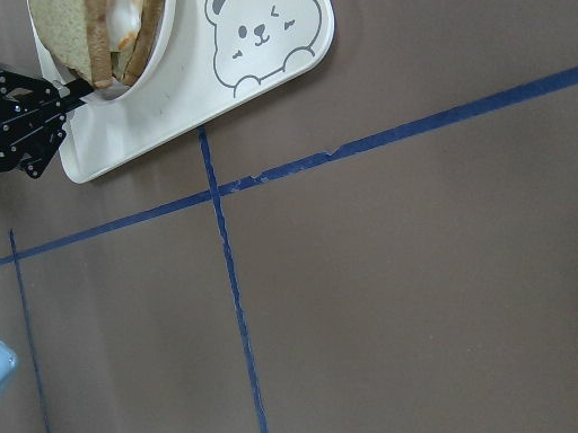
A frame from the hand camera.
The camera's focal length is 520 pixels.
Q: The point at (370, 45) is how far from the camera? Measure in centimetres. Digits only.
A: 38.2
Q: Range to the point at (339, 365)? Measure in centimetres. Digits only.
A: 42.1
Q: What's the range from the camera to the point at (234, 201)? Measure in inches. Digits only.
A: 18.6
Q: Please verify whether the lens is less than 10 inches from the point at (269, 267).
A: No.
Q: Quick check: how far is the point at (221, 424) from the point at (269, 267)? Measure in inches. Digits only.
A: 6.8
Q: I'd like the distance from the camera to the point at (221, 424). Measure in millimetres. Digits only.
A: 506
